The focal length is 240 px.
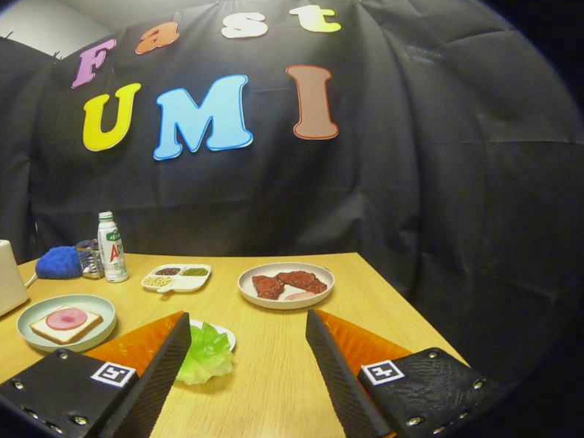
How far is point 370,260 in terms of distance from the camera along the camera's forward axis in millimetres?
802

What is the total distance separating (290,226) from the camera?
30.79 inches

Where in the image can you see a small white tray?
(224, 333)

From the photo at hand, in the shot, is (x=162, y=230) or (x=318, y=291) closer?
(x=318, y=291)

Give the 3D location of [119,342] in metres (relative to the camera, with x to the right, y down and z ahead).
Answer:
(-0.082, 0.072, 0.082)

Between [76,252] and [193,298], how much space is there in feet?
1.279

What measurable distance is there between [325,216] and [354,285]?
0.317m

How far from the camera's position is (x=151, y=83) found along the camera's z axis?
0.658 metres

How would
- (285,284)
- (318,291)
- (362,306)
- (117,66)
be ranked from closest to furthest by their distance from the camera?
(362,306) < (318,291) < (285,284) < (117,66)

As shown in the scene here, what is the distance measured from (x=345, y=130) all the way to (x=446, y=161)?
35.2cm

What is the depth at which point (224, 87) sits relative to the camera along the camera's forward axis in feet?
2.185

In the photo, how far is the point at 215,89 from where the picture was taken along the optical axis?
26.20 inches

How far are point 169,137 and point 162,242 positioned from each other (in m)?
0.417

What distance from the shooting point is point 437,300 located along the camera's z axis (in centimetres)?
63.7

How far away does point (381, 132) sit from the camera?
0.715 metres

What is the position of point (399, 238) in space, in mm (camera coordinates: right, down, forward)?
(363, 72, 751)

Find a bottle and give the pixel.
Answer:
[112, 248]

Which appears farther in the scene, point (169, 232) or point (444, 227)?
point (169, 232)

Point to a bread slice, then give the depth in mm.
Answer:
[66, 323], 227 mm

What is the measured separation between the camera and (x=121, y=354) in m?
0.072
